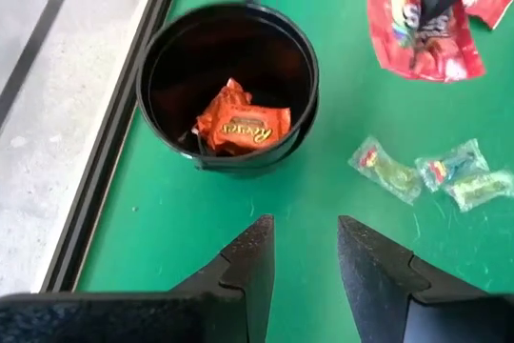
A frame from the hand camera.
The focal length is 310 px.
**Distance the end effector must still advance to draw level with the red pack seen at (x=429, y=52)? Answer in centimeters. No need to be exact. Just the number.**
13

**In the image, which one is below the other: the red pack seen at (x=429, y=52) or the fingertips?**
the fingertips

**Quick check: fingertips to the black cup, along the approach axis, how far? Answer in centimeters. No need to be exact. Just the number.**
23

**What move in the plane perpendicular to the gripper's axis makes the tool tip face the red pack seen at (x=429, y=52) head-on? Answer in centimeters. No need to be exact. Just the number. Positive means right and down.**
(9, -6)

